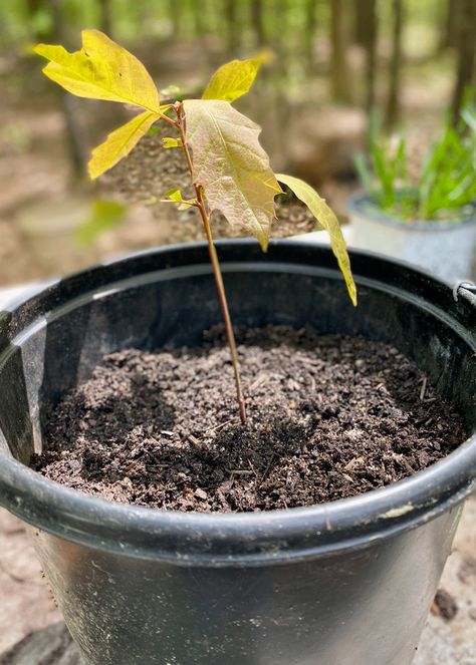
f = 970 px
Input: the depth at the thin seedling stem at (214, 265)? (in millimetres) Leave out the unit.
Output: 572
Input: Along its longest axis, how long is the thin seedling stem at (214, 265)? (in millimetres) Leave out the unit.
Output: 187
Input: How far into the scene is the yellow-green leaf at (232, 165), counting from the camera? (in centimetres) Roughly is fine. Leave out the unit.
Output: 49
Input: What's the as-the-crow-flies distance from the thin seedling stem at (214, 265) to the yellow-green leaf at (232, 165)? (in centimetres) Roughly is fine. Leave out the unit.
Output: 9
